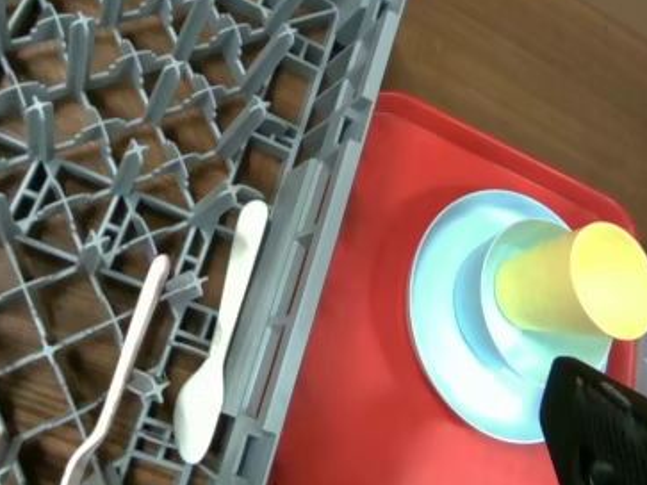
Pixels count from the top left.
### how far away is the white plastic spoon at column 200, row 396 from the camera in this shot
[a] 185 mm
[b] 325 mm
b

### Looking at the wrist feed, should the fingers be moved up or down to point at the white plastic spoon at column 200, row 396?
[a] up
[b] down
b

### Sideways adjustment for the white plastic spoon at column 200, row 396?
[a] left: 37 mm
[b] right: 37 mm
a

